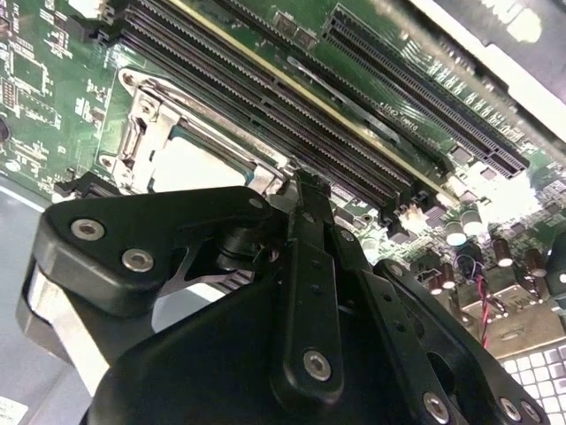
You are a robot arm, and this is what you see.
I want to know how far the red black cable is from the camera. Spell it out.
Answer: sixteen centimetres
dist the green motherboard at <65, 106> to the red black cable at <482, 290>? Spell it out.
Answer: twenty-one centimetres
